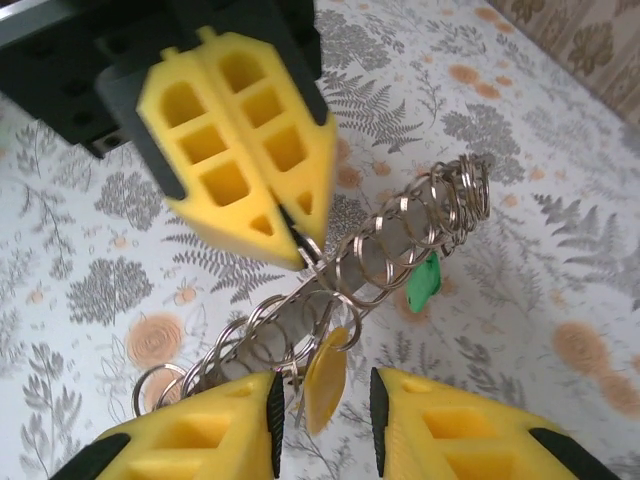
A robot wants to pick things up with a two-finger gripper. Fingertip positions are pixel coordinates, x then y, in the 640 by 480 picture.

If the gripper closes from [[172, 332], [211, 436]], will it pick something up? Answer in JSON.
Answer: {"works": false, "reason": "off_balance"}

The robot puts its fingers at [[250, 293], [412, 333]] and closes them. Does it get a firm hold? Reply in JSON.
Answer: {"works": true}

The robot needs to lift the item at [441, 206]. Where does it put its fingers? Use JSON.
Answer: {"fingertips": [[317, 245], [393, 352]]}

